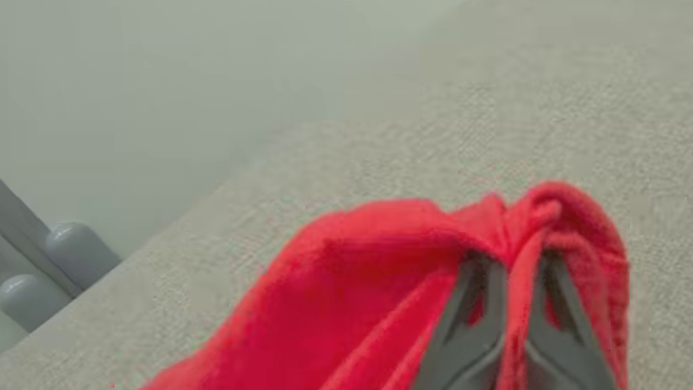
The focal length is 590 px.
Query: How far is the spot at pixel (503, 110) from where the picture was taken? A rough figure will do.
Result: In camera coordinates, the spot at pixel (503, 110) has a depth of 13 inches.
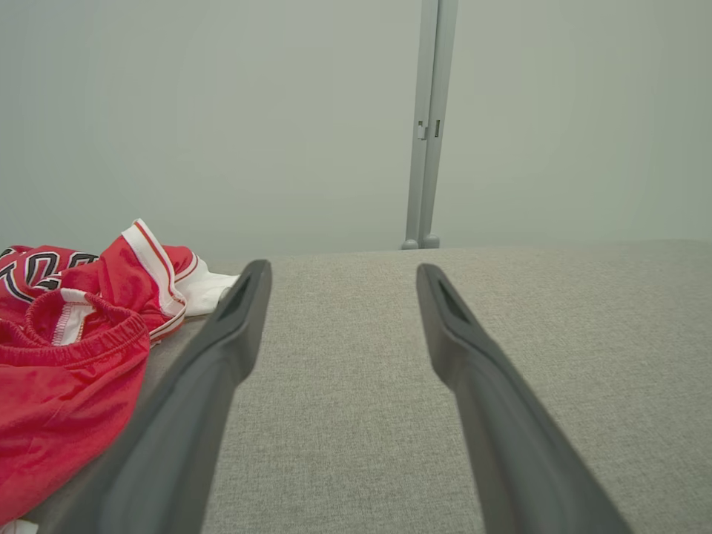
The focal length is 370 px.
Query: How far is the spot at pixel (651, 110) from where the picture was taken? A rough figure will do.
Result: In camera coordinates, the spot at pixel (651, 110) has a depth of 31 inches.
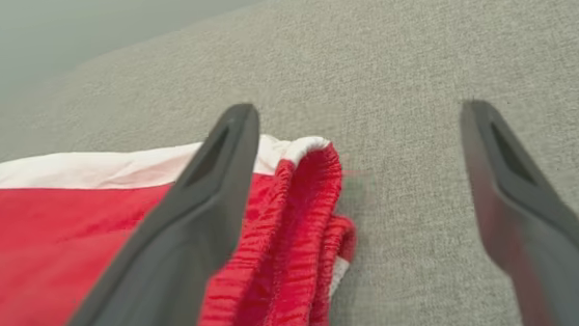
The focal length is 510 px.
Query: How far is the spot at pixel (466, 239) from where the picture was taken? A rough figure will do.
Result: In camera coordinates, the spot at pixel (466, 239) has a depth of 7 inches.
